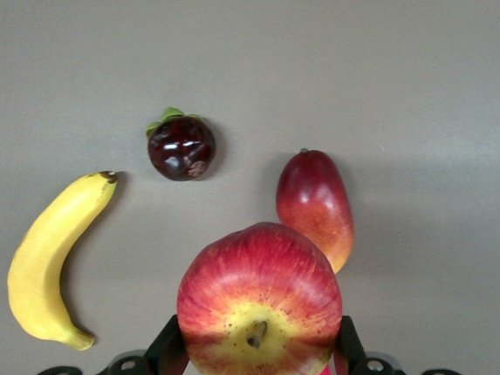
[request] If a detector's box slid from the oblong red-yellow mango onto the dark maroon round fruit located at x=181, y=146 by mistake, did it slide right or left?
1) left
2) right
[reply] 1) left
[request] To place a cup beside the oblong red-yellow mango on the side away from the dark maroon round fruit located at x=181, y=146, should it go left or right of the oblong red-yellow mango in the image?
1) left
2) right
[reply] 2) right
